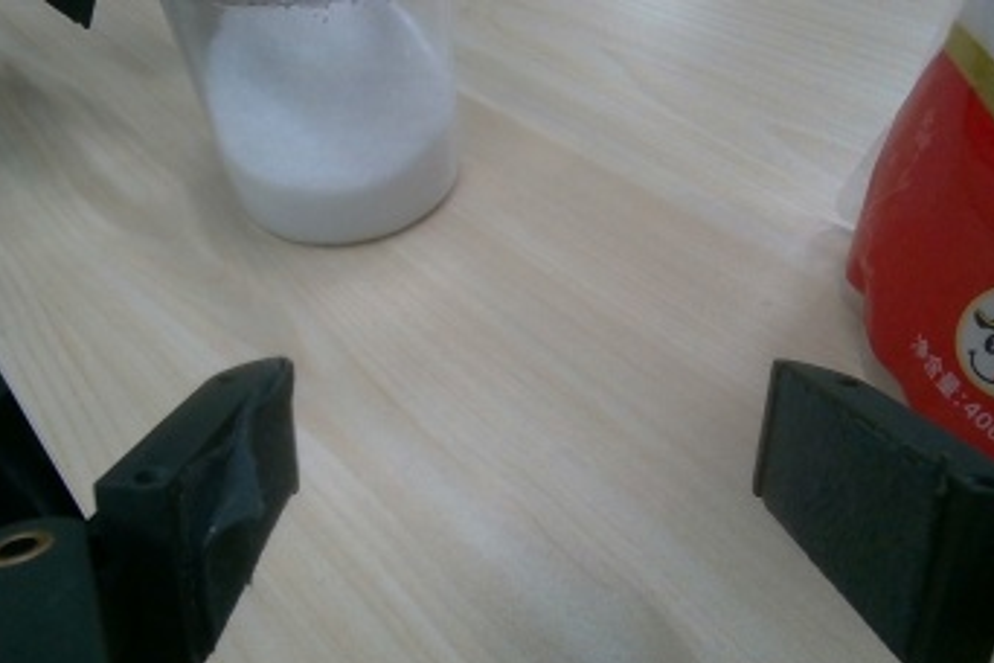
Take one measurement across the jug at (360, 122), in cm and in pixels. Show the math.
Physical size ≈ 7.1 cm
Edges: (210, 122), (451, 122)
Size in the image = 451 - 210 = 241 px
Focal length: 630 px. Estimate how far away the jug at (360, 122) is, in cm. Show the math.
Distance = focal length · physical size / size in the image = 630 · 7.1 / 241 = 18.6 cm
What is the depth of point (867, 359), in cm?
17.0
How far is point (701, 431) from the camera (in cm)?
15.8
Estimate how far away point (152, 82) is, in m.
0.28
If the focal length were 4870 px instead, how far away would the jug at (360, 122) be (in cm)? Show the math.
Distance = focal length · physical size / size in the image = 4870 · 7.1 / 241 = 143.5 cm
